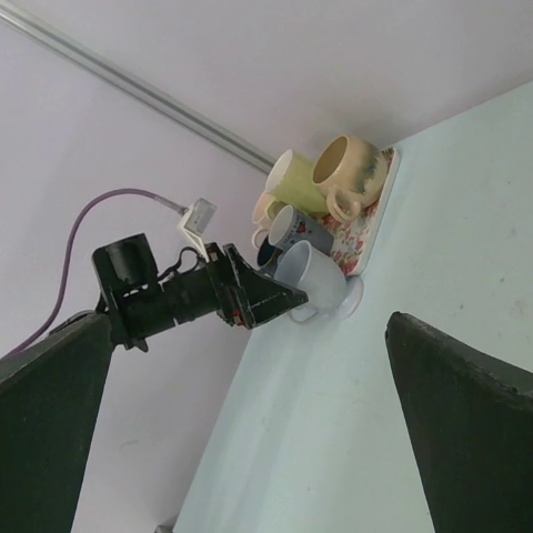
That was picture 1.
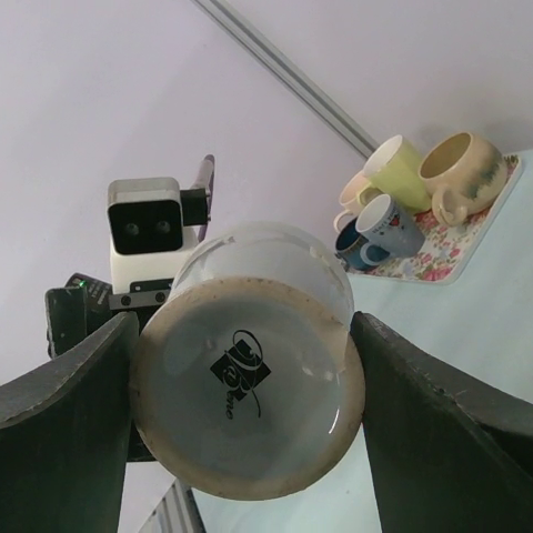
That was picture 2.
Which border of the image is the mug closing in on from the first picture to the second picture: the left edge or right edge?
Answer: Right edge.
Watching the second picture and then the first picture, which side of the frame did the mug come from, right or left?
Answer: Right.
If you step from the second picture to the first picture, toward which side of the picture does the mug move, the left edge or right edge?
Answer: Left edge.
